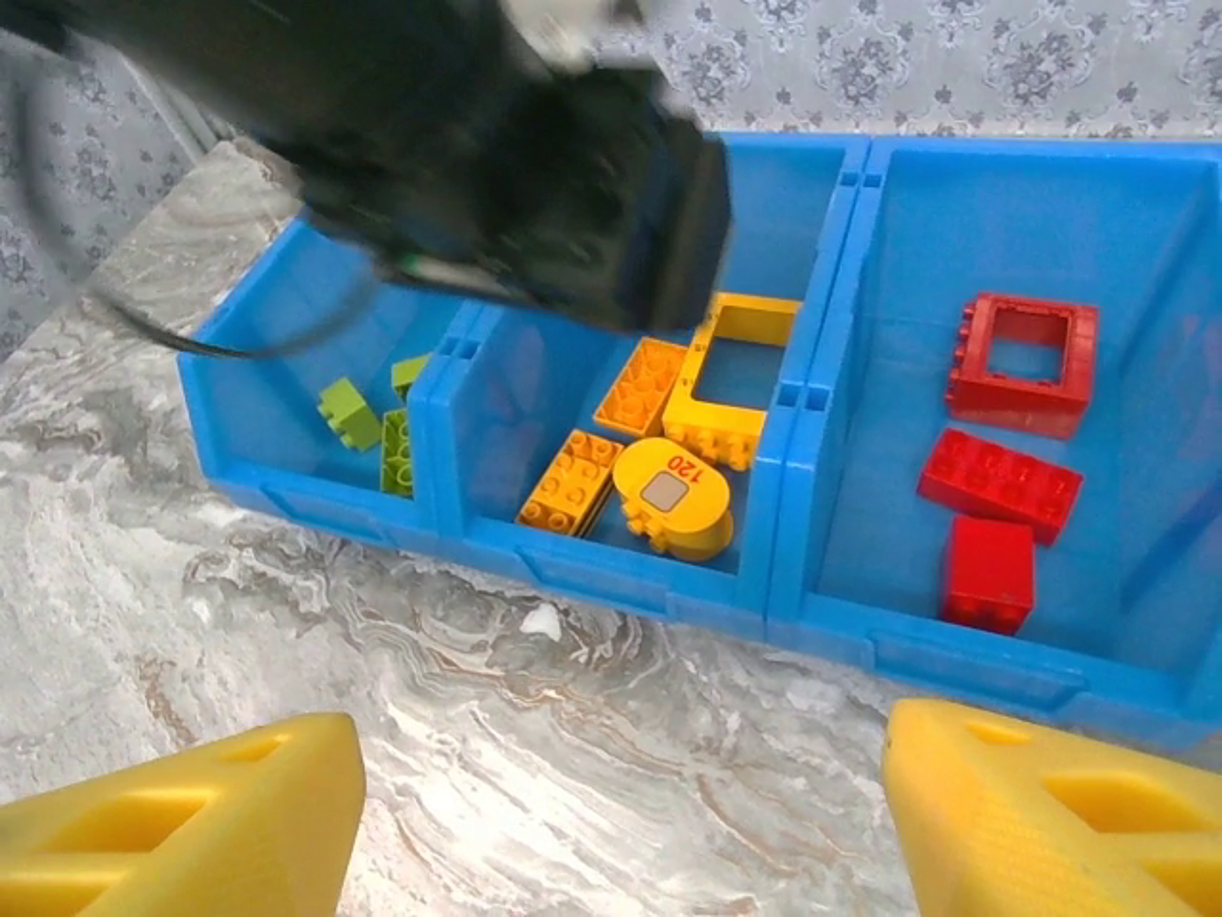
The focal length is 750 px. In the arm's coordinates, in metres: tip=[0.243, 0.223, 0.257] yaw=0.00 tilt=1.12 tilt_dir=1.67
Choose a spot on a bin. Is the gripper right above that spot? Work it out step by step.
Bin: at (993, 211)
Spot straight below the gripper: below the image
Offset right in the image ≈ 0.159 m
Offset up in the image ≈ 0.287 m
Image right, in the arm's axes = (cos(yaw), sin(yaw)) = (cos(0.00), sin(0.00)) = (1.000, 0.000)
Image up, in the arm's axes = (-sin(yaw), cos(yaw)) = (0.000, 1.000)
Move = offset right * image right + offset up * image up = 0.159 * (1.000, 0.000) + 0.287 * (0.000, 1.000) = (0.159, 0.287) m
Target = tip + move = (0.243, 0.223) + (0.159, 0.287) = (0.402, 0.510) m
Distance to move = sqrt(0.159^2 + 0.287^2) = 0.328 m
Lined up (within 0.02 m)? 0.328 >= 0.02, so no
